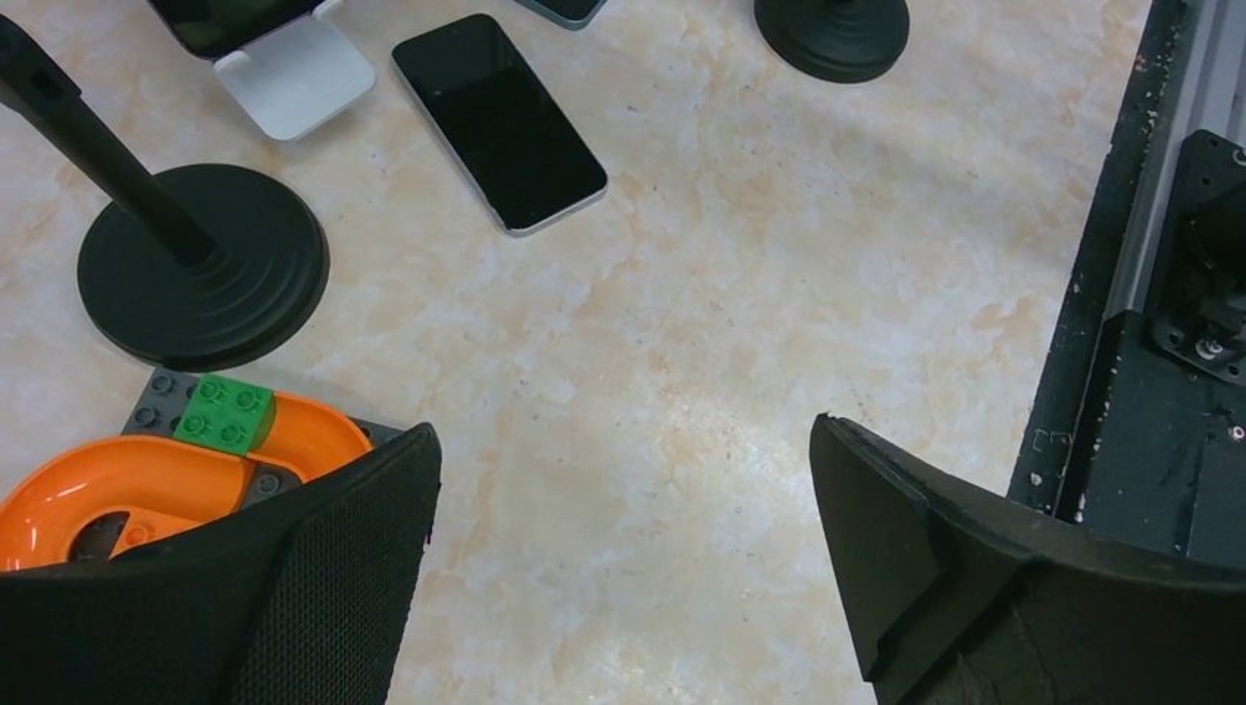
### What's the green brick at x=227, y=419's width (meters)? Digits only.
0.035

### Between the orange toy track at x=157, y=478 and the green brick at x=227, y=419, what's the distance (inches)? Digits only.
1.4

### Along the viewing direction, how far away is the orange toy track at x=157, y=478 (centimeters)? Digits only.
26.8

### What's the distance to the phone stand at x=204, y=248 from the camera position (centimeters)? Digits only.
30.6

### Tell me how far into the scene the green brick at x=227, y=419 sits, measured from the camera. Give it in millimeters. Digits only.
278

